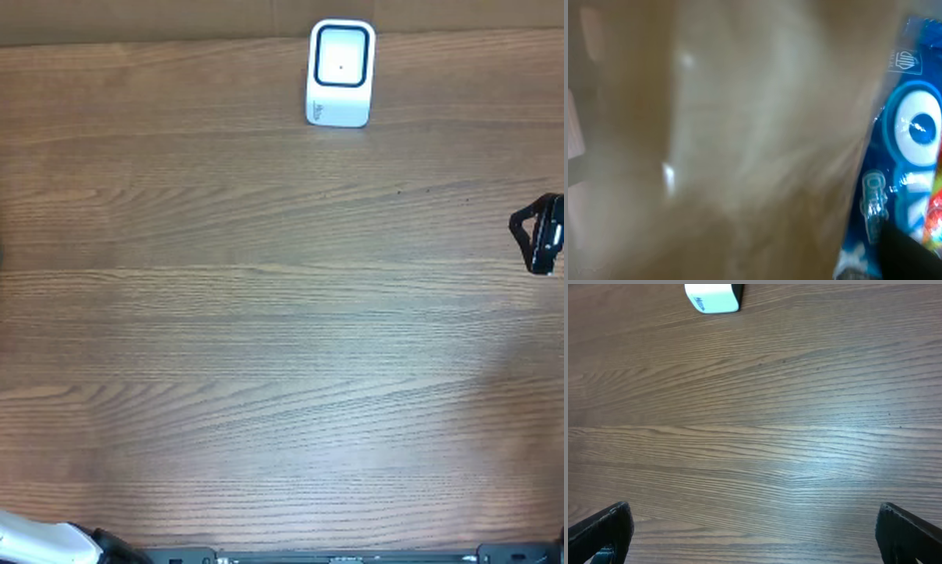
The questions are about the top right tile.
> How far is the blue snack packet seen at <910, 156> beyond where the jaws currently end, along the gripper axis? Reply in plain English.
The blue snack packet seen at <910, 156> lies ahead of the gripper tips, along the gripper axis, by 17 mm.
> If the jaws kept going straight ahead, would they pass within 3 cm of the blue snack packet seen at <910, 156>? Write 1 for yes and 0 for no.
0
